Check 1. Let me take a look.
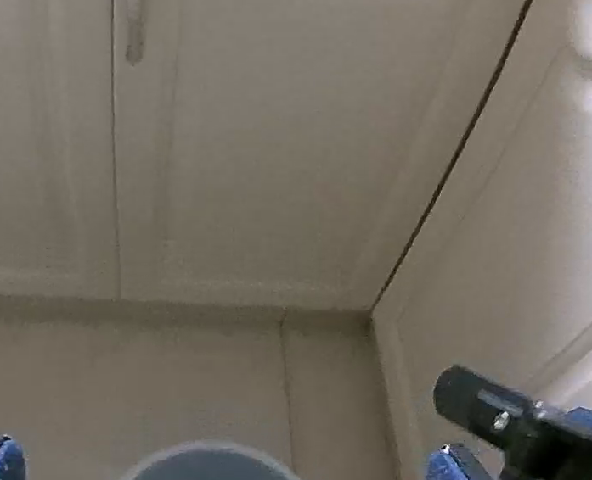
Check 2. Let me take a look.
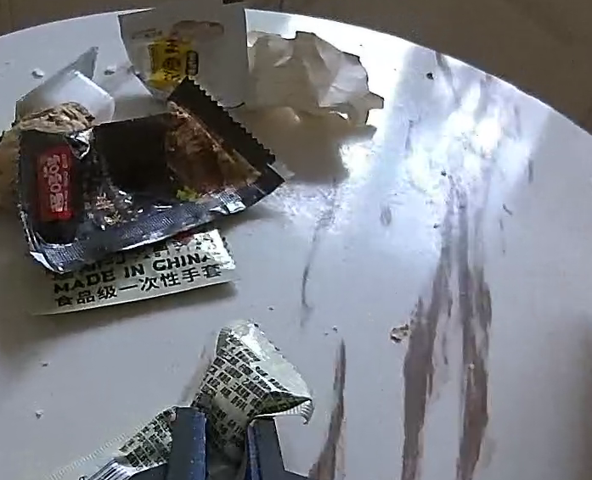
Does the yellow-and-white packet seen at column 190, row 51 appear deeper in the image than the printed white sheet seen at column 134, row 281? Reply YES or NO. YES
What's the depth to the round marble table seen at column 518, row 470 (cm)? roughly 14.8cm
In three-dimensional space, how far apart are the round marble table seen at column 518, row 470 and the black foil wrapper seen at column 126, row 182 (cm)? roughly 15.8cm
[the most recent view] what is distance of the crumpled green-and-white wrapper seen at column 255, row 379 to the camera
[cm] roughly 13.1cm
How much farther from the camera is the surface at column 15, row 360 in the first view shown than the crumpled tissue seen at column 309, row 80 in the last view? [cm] 55.2cm
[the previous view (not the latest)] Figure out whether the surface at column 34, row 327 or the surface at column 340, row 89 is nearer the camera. the surface at column 340, row 89
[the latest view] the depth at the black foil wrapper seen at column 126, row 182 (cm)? roughly 17.6cm
